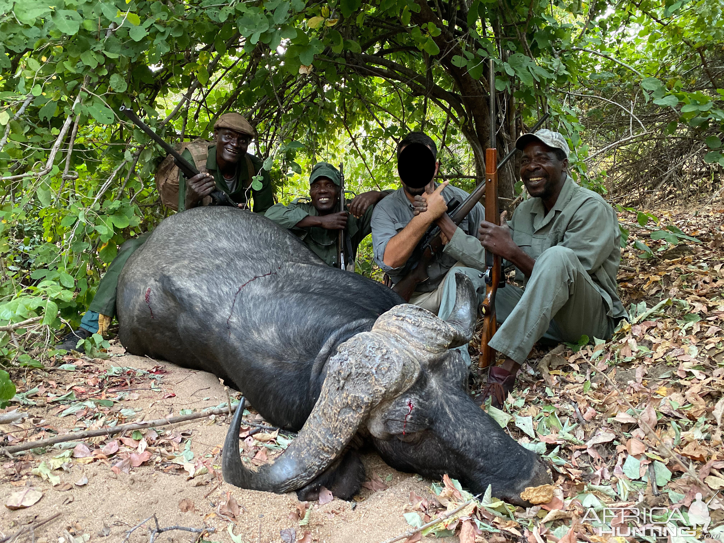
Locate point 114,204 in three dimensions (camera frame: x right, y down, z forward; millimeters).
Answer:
(-1799, -485, 4145)

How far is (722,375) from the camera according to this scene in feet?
10.2

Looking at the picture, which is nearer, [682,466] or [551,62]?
[682,466]

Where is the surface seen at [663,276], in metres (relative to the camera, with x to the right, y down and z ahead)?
(2.45, 0.04, 4.63)

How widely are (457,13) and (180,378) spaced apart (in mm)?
4132

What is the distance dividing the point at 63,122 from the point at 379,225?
272 centimetres

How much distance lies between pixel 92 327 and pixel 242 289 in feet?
7.26

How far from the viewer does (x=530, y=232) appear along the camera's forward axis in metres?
4.36

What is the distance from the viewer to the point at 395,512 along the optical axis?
100 inches

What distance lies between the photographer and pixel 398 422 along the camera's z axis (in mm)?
2600

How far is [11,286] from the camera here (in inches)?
155

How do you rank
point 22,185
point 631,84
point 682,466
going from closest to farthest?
point 682,466
point 22,185
point 631,84

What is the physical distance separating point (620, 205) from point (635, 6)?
2.83m

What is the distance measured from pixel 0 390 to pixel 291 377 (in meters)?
1.52

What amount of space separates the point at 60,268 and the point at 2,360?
27.6 inches

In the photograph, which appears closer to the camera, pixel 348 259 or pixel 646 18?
pixel 348 259

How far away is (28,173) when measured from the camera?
379 cm

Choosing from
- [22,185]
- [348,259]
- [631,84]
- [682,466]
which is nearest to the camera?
[682,466]

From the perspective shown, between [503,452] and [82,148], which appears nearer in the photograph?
[503,452]

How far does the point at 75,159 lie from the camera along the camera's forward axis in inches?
179

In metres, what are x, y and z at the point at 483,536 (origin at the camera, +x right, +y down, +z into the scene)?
(0.50, 1.08, 2.33)

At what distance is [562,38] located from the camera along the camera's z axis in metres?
4.90

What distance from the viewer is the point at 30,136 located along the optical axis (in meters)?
4.15
